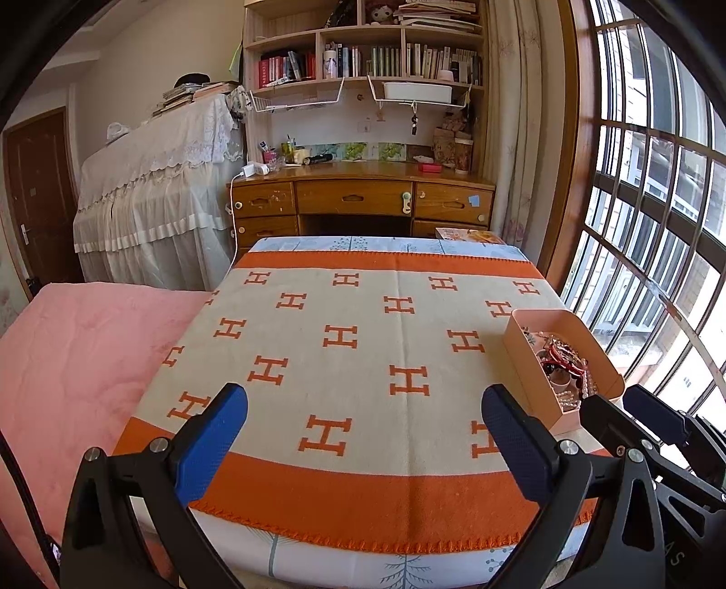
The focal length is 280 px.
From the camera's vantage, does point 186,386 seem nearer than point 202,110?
Yes

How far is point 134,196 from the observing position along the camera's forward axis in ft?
3.50

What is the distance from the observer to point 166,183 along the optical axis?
104.3 cm

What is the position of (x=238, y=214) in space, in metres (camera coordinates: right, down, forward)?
(-0.573, -0.436, 1.163)

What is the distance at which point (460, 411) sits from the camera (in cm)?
27.9

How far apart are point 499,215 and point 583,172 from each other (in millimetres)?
435

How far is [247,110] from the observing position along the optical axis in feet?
3.39

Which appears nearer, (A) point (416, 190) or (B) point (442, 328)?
(B) point (442, 328)

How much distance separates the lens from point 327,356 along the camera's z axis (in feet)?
1.15

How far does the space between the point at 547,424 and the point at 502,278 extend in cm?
33.4

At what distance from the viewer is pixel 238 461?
23.1cm

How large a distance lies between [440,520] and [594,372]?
11.39 inches

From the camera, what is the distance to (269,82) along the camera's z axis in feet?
3.51

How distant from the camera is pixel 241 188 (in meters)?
1.09

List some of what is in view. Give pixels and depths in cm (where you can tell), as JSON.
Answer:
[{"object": "pink bedspread", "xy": [72, 358]}, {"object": "wooden desk", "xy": [363, 200], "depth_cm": 109.0}, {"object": "lace-covered piano", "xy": [154, 195]}]

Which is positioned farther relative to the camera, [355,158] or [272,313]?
[355,158]

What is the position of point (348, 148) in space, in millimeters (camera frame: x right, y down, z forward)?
(-75, -921, 1425)

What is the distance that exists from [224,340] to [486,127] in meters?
1.31
